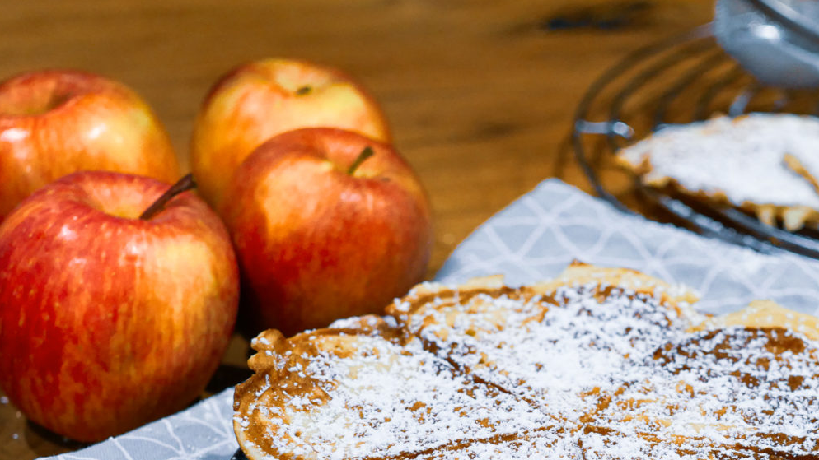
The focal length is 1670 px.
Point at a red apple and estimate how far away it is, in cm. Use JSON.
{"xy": [325, 228], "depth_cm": 61.6}
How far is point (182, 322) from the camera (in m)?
0.58
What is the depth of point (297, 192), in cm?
61.5
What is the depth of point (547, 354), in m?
0.56
